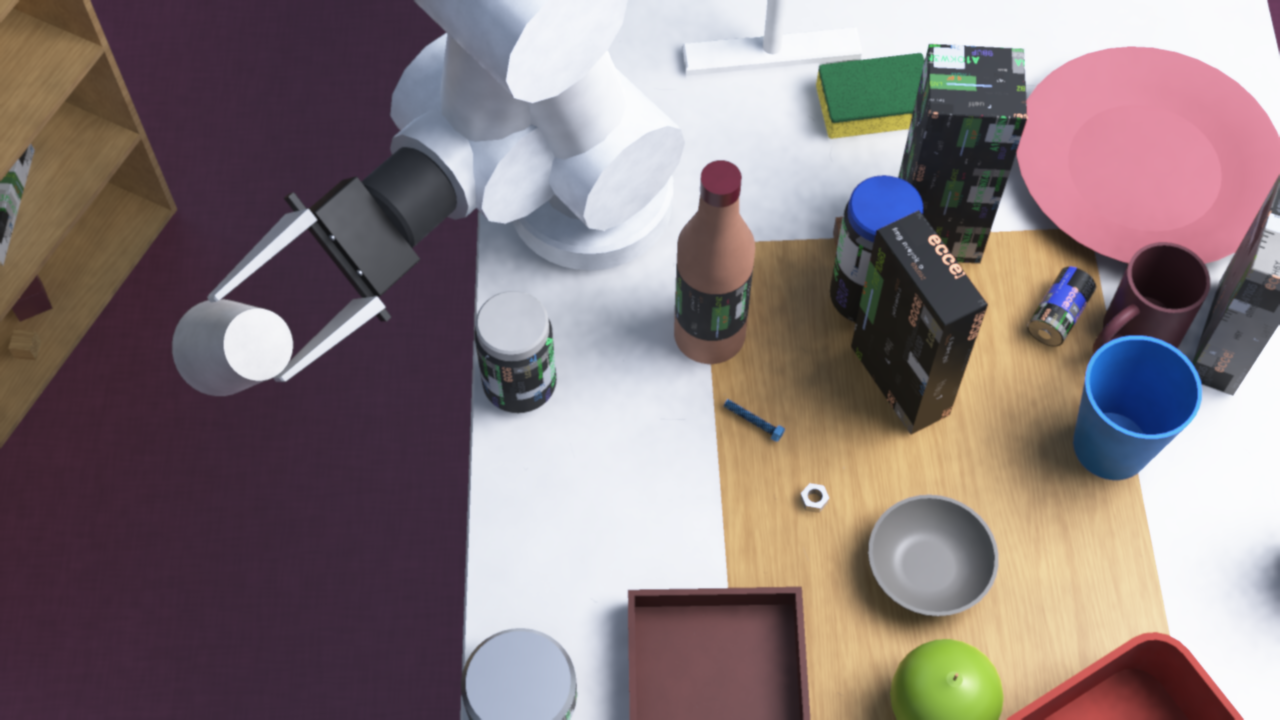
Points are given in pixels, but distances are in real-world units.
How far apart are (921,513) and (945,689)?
0.171 meters

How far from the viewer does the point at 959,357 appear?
4.439 feet

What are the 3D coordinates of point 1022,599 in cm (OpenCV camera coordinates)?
(29.5, 18.5, 137.8)

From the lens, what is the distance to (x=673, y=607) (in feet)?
4.501

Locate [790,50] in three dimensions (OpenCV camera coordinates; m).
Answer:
(0.136, -0.280, 1.613)

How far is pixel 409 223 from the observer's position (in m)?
1.358

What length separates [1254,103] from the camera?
1.571 metres

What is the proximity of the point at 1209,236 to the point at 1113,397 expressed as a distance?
0.633 ft

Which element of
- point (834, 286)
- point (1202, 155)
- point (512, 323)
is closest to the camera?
point (512, 323)

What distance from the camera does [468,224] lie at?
251.1 cm

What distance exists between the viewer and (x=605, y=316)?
1497 mm

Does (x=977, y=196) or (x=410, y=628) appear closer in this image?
(x=977, y=196)

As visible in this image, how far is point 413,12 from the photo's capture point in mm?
2689

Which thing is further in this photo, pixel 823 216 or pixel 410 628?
pixel 410 628

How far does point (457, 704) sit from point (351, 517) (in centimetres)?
28.9

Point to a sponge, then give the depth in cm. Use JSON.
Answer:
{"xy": [869, 94], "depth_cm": 156.7}

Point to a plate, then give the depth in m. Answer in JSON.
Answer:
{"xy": [1148, 152], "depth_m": 1.571}

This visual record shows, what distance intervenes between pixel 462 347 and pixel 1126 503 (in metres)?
1.189

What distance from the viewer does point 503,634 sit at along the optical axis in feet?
4.358
